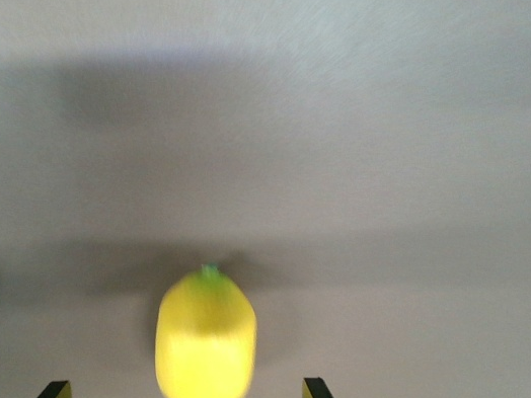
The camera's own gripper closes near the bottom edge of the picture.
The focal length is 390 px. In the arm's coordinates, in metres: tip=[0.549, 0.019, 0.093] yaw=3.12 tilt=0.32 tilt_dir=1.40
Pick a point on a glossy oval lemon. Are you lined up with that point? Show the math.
Glossy oval lemon: pixel (206, 333)
Spot straight below the gripper: (199, 297)
Error right in the picture ≈ 0.004 m
Error up in the picture ≈ -0.011 m
Picture right, in the arm's axes = (cos(yaw), sin(yaw)) = (cos(3.12), sin(3.12)) = (-1.000, 0.022)
Picture up, in the arm's axes = (-sin(yaw), cos(yaw)) = (-0.022, -1.000)
Move = error right × picture right + error up × picture up = 0.004 × (-1.000, 0.022) + (-0.011) × (-0.022, -1.000) = (-0.004, 0.011) m
Goal = tip + move = (0.549, 0.019) + (-0.004, 0.011) = (0.545, 0.030) m
Length of the move = √((-0.004)² + 0.011²) = 0.012 m
Lined up (within 0.02 m)? 0.012 < 0.02, so yes
